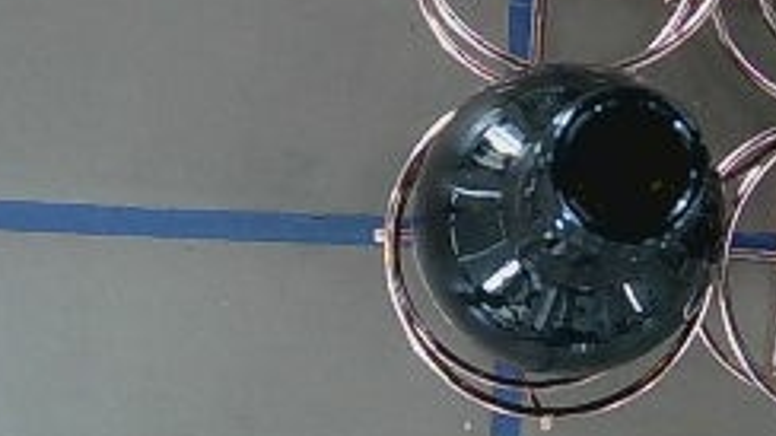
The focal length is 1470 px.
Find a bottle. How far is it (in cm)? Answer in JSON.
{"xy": [570, 192], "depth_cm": 23.7}
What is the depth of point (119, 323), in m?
0.489
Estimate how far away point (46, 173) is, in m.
0.485
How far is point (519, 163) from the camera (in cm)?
31.1
